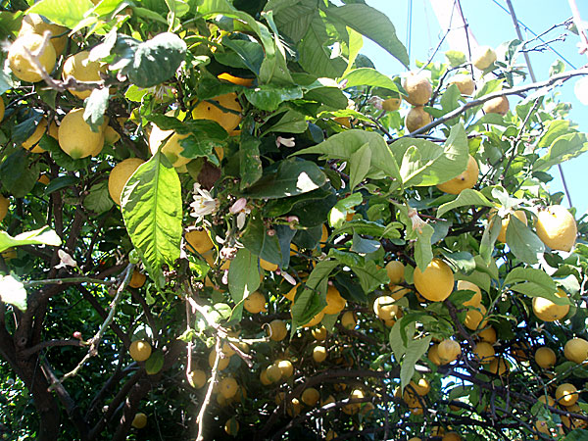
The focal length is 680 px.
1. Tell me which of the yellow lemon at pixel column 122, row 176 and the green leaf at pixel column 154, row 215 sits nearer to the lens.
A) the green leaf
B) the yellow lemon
A
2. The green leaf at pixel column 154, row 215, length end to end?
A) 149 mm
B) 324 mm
A
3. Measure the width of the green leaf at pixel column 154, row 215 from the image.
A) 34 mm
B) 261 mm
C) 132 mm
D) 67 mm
D
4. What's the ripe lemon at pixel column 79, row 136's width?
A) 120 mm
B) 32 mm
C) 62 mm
C
